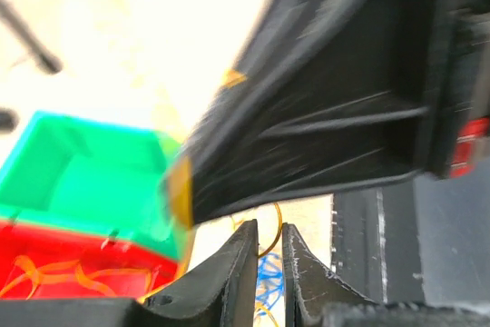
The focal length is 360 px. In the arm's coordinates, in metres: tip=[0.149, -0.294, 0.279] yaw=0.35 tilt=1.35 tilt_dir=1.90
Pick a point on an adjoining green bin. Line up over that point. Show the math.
Adjoining green bin: at (81, 175)
Going straight down, the gripper lands at: (268, 230)
Error right in the picture ≈ -0.205 m
Error up in the picture ≈ 0.148 m
Picture right, in the arm's axes = (cos(yaw), sin(yaw)) = (cos(0.35), sin(0.35)) = (0.939, 0.343)
Picture up, in the arm's axes = (-sin(yaw), cos(yaw)) = (-0.343, 0.939)
Move = error right * picture right + error up * picture up = -0.205 * (0.939, 0.343) + 0.148 * (-0.343, 0.939) = (-0.243, 0.069) m
New position = tip + move = (0.149, -0.294) + (-0.243, 0.069) = (-0.094, -0.225) m
Length of the move = sqrt((-0.243)^2 + 0.069^2) = 0.253 m
Already lined up (within 0.02 m)? 0.253 >= 0.02, so no
